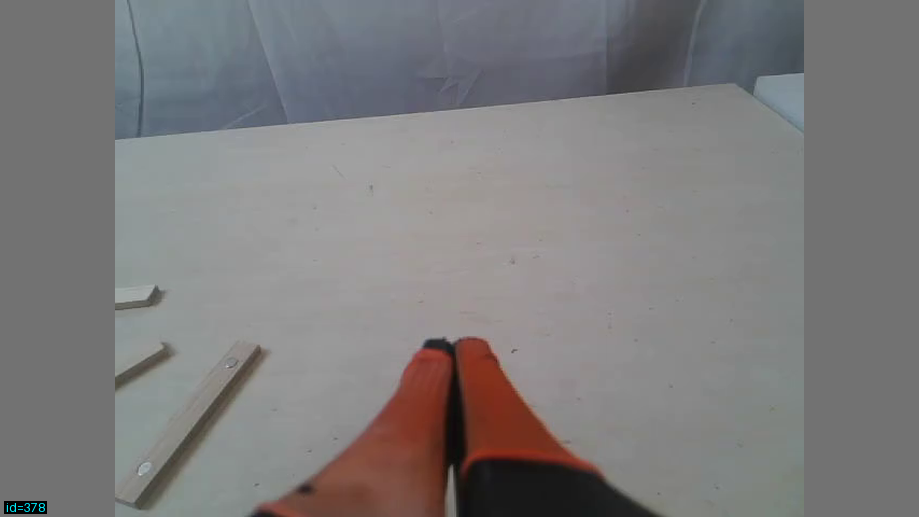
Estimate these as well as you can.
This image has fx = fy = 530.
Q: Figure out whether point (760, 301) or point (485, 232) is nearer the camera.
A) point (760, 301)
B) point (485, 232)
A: A) point (760, 301)
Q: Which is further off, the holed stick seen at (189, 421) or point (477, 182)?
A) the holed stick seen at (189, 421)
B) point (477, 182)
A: B) point (477, 182)
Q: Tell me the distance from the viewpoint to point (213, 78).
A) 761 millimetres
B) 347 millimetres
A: A) 761 millimetres
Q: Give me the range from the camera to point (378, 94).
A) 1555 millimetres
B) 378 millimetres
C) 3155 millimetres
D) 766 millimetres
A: D) 766 millimetres
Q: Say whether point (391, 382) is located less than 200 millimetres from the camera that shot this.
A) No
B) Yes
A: A) No
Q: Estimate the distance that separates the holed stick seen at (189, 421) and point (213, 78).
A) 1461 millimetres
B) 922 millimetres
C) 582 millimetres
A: C) 582 millimetres
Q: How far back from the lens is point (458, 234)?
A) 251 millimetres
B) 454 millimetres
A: B) 454 millimetres
